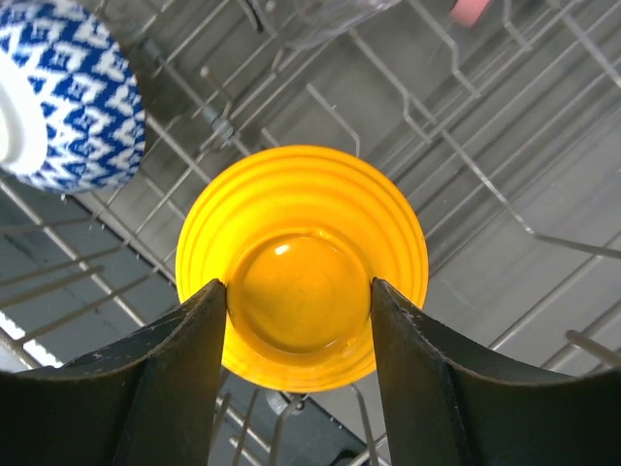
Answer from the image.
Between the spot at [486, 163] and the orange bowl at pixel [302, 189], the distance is 20.8 centimeters.
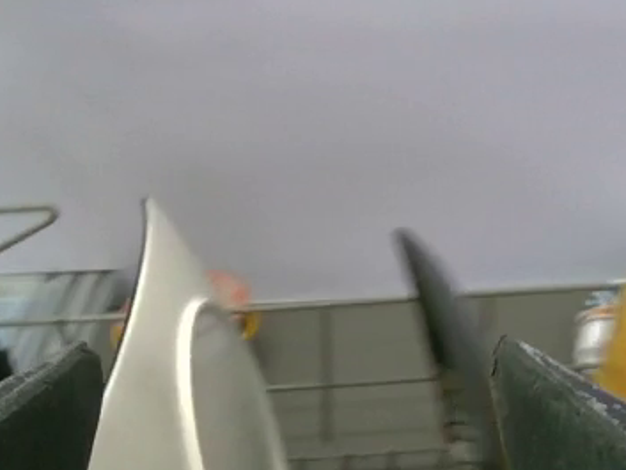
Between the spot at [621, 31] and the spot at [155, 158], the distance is 50.3 centimeters.
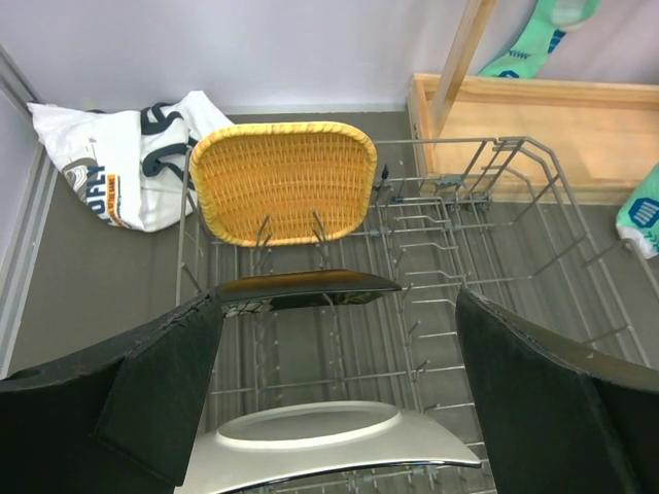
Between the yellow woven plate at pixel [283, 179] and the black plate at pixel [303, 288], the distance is 16.8 centimeters.
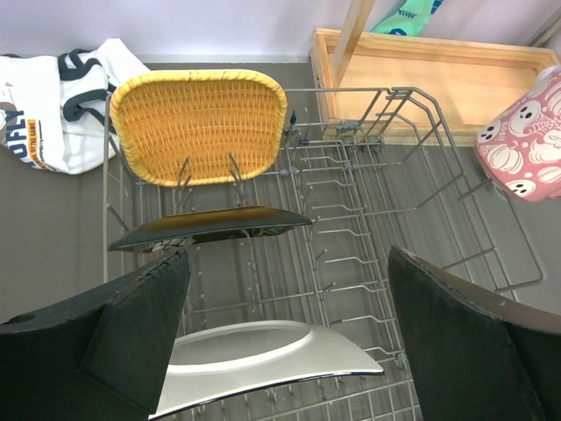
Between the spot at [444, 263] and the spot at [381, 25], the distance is 49.0 centimeters.
